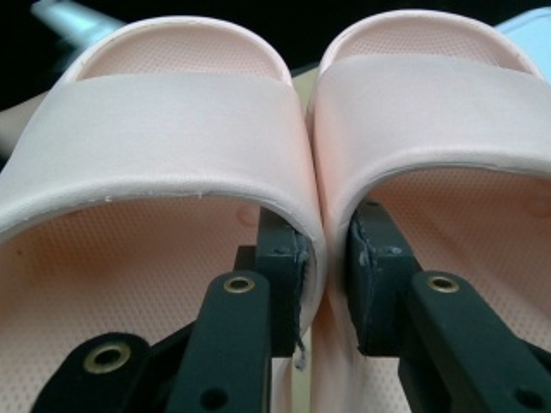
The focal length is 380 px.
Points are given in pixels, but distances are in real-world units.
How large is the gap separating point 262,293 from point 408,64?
87 mm

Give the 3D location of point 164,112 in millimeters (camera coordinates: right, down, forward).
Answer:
(-28, -24, 95)

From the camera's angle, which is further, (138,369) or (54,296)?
(54,296)

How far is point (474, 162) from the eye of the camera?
81 mm

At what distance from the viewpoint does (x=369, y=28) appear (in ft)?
0.536

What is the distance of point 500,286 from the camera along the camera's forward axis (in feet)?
0.466

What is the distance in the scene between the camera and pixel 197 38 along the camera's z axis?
17.1cm

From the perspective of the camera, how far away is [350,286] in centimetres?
8.7

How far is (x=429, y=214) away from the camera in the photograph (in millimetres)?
169

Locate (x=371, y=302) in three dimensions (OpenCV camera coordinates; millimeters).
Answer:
(19, 19, 74)

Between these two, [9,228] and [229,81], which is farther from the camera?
[229,81]

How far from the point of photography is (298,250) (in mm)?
82

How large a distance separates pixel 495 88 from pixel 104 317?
0.481ft

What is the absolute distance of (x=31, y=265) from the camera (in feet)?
0.402

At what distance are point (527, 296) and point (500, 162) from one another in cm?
8.0

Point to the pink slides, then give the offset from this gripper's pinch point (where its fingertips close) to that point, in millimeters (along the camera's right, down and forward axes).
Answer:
(183,110), offset (-36, -31, -15)

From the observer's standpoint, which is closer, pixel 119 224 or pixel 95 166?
pixel 95 166
